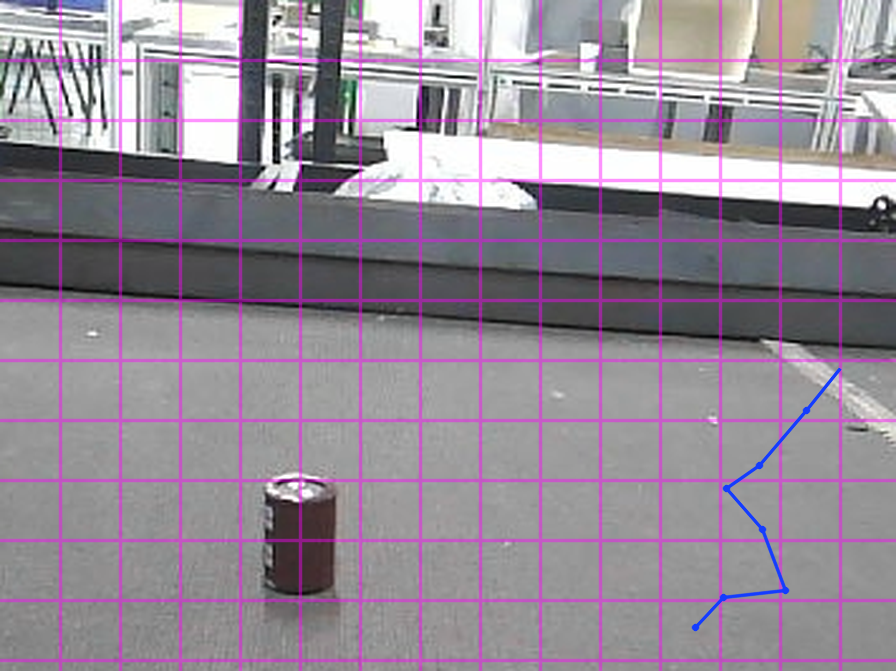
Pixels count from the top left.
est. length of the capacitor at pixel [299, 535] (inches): 1.9
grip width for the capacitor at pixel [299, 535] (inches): 1.1
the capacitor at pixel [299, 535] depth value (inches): 19.3
